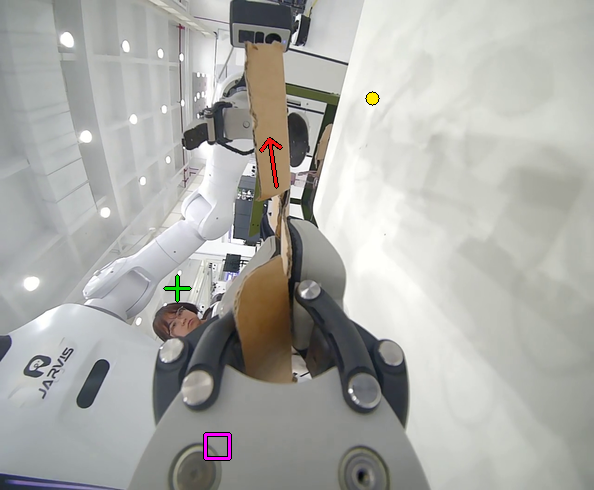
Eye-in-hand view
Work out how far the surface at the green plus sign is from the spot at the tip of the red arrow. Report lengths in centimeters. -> The distance from the surface at the green plus sign to the spot at the tip of the red arrow is 647.5 centimeters.
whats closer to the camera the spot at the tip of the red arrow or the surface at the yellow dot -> From the camera's viewpoint, the closer of the spot at the tip of the red arrow and the surface at the yellow dot is the spot at the tip of the red arrow.
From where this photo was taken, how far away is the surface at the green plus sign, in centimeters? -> The estimated depth of the surface at the green plus sign from the camera is 569.4 centimeters.
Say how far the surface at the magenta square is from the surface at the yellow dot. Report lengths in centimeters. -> A string stretched from the surface at the magenta square to the surface at the yellow dot would measure 45.9 centimeters.
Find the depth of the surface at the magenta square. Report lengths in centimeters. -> The surface at the magenta square has a depth from the camera of 4.7 centimeters.
